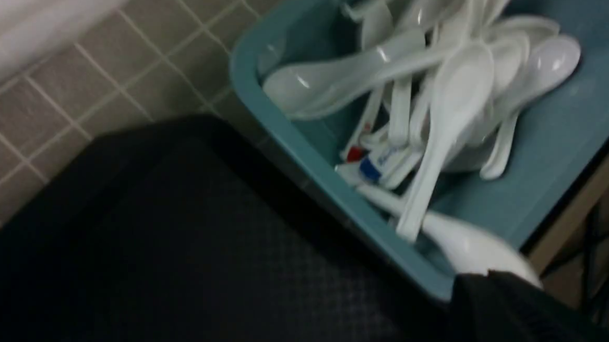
Q: Please verify whether the lens is less than 70 centimetres from point (19, 224).
A: yes
Q: What's the depth of point (434, 144) in this frame? No need to be exact.
A: Relative to the camera, point (434, 144) sits at a depth of 34 centimetres.
Q: what is distance of point (482, 160) to the camera
No need to be exact.
A: From the lens, point (482, 160) is about 37 centimetres away.
